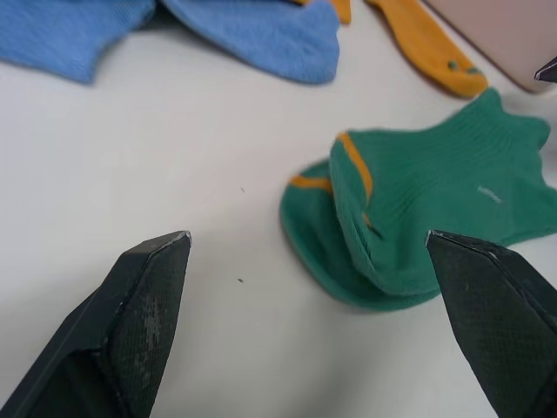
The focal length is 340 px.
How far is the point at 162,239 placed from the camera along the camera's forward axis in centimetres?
8.8

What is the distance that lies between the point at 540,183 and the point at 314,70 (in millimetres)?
161

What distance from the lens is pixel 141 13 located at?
162mm

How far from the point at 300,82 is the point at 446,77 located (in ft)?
0.446

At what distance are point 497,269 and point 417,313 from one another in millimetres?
77

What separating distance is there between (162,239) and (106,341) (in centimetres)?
3.5

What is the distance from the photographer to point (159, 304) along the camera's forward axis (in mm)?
75

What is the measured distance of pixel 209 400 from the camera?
0.096 m

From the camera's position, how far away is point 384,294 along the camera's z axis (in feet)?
0.439

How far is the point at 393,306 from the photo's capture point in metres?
0.132

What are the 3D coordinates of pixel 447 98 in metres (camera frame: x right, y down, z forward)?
(0.131, -0.084, 0.265)

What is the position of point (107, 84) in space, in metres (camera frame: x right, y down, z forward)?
(-0.072, -0.051, 0.144)

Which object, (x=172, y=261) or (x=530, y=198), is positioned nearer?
(x=172, y=261)

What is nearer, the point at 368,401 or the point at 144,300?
the point at 144,300

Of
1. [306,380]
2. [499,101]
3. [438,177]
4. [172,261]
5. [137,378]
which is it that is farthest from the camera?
[499,101]

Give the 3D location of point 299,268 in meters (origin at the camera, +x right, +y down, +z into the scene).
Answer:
(0.008, 0.023, 0.131)

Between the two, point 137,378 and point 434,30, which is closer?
point 137,378

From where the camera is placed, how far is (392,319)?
133mm

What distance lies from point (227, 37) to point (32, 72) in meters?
0.092

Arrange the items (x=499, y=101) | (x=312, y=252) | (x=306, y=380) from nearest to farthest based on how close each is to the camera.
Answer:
(x=306, y=380) → (x=312, y=252) → (x=499, y=101)

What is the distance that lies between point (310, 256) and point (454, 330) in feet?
0.184

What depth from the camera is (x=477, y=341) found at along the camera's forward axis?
0.076 meters

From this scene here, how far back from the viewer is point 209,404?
95 millimetres
